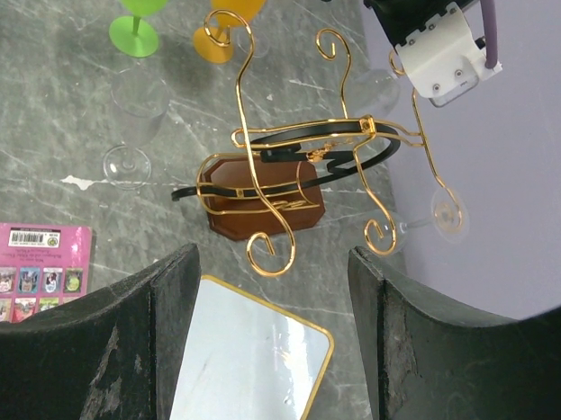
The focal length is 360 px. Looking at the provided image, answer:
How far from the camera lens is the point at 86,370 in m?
0.063

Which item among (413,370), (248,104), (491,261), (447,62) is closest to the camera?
(413,370)

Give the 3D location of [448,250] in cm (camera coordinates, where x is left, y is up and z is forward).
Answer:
(-30.2, -7.3, 62.7)

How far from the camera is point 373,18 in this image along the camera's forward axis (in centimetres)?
81.4

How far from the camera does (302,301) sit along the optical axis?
59.6cm

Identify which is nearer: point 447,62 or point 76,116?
point 447,62

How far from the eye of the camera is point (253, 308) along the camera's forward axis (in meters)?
0.474

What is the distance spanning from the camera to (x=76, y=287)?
453 mm

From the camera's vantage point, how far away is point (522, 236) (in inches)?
20.19

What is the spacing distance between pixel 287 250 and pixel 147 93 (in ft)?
1.121

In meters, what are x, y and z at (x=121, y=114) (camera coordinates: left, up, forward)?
(0.153, 0.092, 0.341)

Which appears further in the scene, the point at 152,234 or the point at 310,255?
the point at 310,255

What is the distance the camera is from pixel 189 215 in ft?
1.796

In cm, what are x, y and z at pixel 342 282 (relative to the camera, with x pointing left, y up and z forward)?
(-11.3, -13.2, 64.1)

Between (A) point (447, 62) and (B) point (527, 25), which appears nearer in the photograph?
(A) point (447, 62)

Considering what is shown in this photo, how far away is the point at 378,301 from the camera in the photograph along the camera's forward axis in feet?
0.345

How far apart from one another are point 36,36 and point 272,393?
58.9 cm

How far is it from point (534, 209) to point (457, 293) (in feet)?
0.634

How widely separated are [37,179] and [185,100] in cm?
24.9

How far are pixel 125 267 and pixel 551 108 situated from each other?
633 mm

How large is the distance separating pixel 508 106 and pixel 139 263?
0.601m

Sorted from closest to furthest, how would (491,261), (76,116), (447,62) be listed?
(447,62), (76,116), (491,261)

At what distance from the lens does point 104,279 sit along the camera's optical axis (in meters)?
0.476
